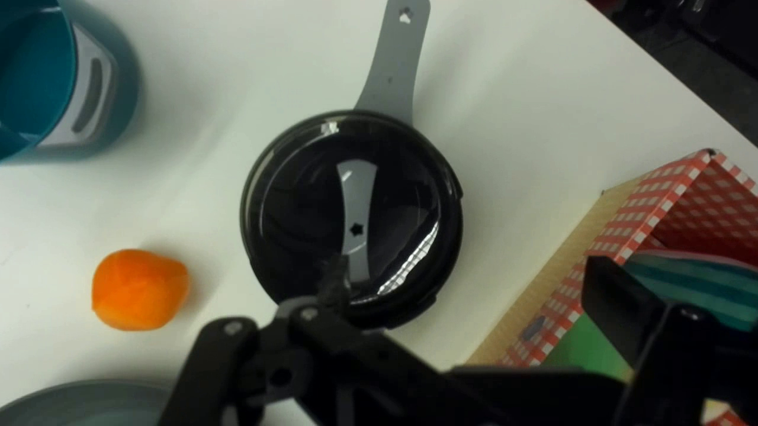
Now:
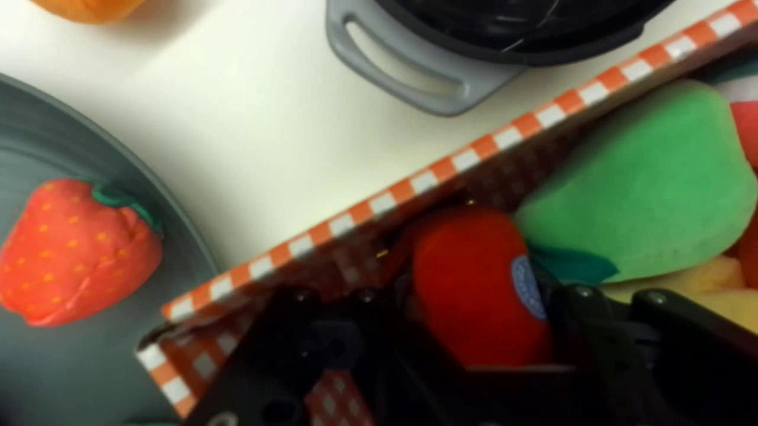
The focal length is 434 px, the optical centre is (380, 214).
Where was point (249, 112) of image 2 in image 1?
hidden
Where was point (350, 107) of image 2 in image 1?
hidden
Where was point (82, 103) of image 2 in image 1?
[158, 363]
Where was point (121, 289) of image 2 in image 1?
out of view
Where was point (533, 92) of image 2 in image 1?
hidden
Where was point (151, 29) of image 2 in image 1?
[188, 310]
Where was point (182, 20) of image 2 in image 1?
[204, 299]
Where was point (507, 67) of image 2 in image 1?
[383, 327]
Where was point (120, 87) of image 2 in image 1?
[178, 347]
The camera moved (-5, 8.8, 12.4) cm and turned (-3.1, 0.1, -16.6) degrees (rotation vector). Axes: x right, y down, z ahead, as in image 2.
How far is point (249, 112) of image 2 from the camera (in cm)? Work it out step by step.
Same point in image 1: hidden, so can't triangulate
Depth by eye ≈ 19.2 cm
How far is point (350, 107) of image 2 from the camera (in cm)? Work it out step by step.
Same point in image 1: hidden, so can't triangulate
Depth by eye ≈ 19.3 cm
